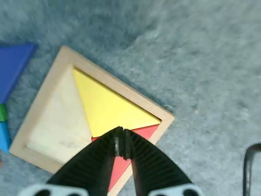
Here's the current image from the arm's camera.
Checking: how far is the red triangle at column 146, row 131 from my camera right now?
18.2 centimeters

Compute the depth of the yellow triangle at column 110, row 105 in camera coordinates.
17.2 centimeters

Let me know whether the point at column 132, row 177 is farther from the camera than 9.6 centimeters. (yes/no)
yes

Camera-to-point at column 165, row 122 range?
18.1 centimeters

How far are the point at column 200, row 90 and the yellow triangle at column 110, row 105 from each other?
8.9 centimeters

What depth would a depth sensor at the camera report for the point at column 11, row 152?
18.5 centimeters

